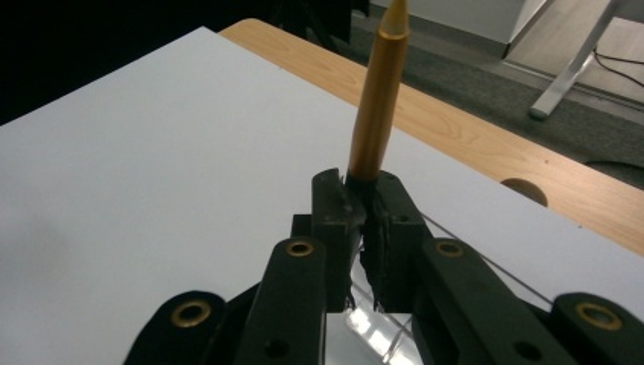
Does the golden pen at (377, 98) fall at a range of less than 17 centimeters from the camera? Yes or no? Yes.
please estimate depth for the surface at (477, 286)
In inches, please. 2.4 inches.
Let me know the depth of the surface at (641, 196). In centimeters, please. 32.9 centimeters.
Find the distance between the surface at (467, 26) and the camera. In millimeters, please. 1523 millimeters.
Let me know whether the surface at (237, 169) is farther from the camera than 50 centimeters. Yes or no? No.
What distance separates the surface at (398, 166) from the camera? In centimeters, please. 35.1 centimeters.
